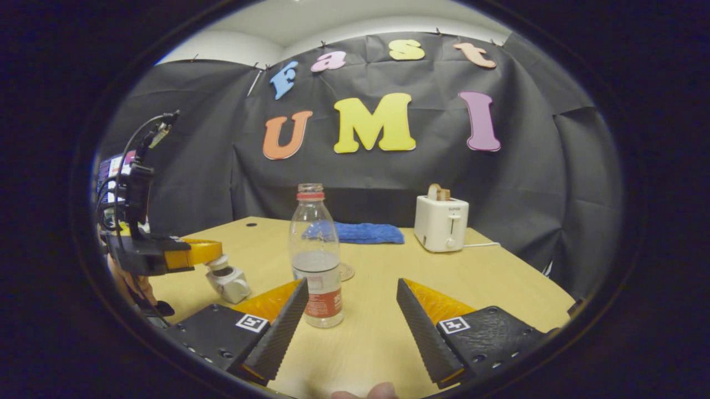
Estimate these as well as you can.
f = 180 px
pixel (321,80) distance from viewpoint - 698mm
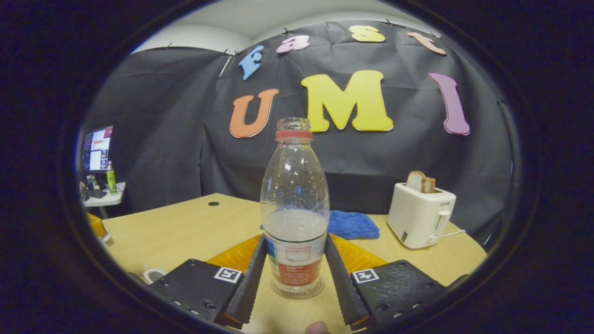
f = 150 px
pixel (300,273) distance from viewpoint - 104mm
